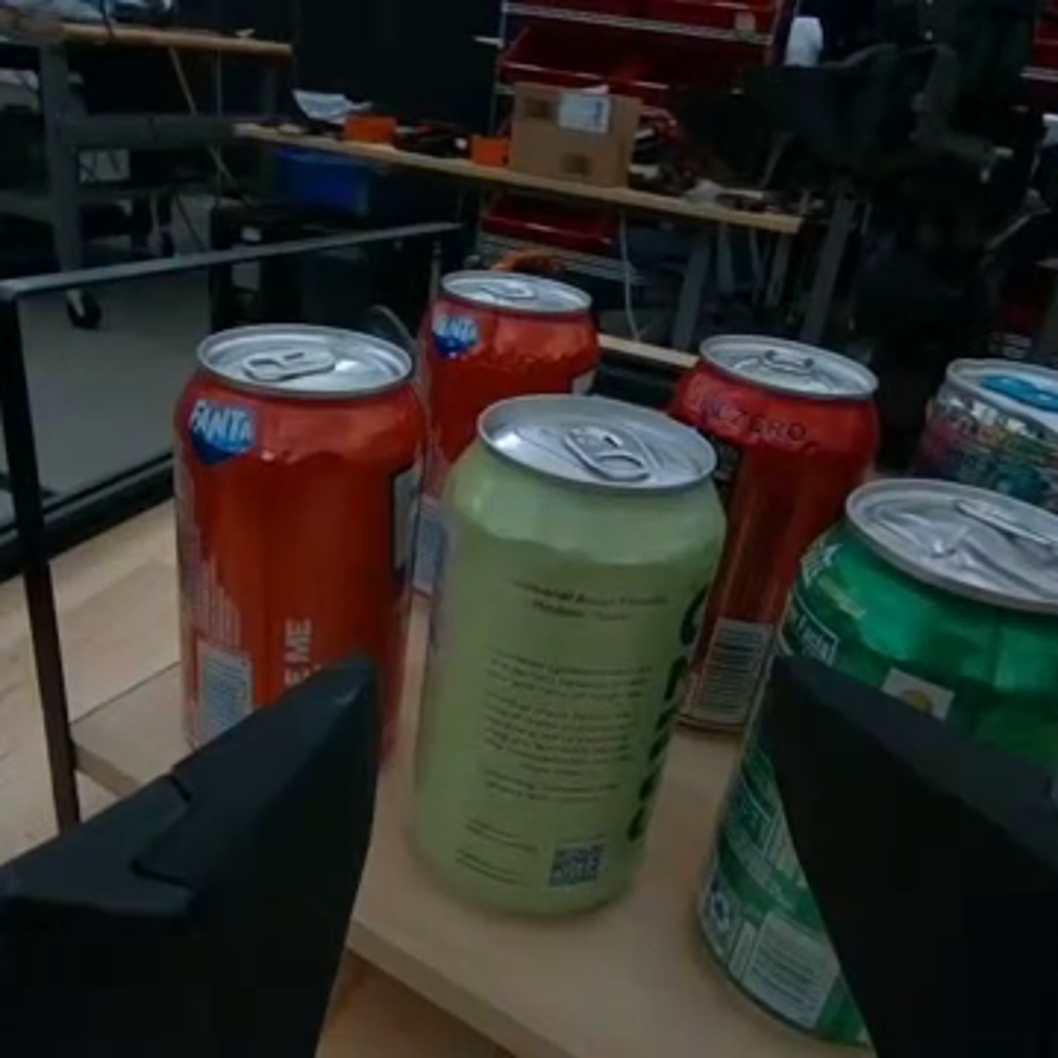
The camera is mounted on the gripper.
> Need to know how long the pale green can seen at (586,524) is before moving on. No need to be exact. Answer in a sentence.
Judging from the image, the pale green can seen at (586,524) is about 13 cm long.
> I'd like to know the width of the pale green can seen at (586,524). No need to be exact. Answer in a sentence.
Edge to edge, the pale green can seen at (586,524) spans 6 cm.
> I'd like the distance from the camera to the pale green can seen at (586,524). No need to be exact. Answer in a sentence.
The distance between the lens and the pale green can seen at (586,524) is 20 cm.
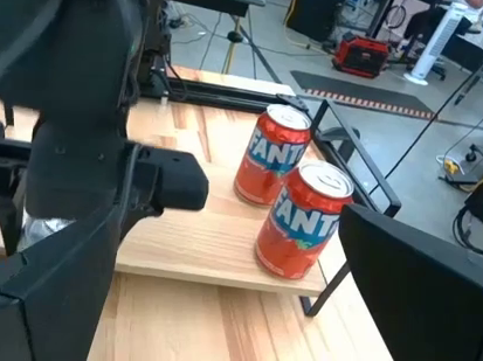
> Need to know how long the can seen at (301,224) is before moving on. No need to be exact. Answer in a sentence.
Judging from the image, the can seen at (301,224) is about 13 cm long.
> I'd like to know the width of the can seen at (301,224). No need to be exact. Answer in a sentence.
Edge to edge, the can seen at (301,224) spans 6 cm.
> I'd like the distance from the camera to the can seen at (301,224). No need to be exact. Answer in a sentence.
The distance between the lens and the can seen at (301,224) is 36 cm.
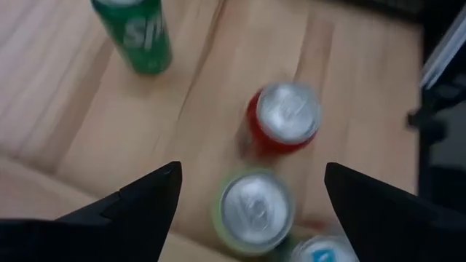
> I'd like to know the width of the red can seen at (280,124). No need to be exact. Answer in a sentence.
Edge to edge, the red can seen at (280,124) spans 6 cm.
> I'd like the distance from the camera to the red can seen at (280,124). No need to be exact. Answer in a sentence.
The distance between the lens and the red can seen at (280,124) is 19 cm.
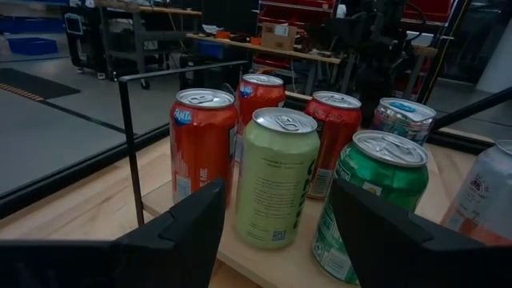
> I'd like to know the width of the green can seen at (282,142). No need to be exact. Answer in a sentence.
Edge to edge, the green can seen at (282,142) spans 6 cm.
> I'd like the distance from the camera to the orange-red can seen at (203,110). No need to be exact. Answer in a sentence.
The distance between the lens and the orange-red can seen at (203,110) is 23 cm.
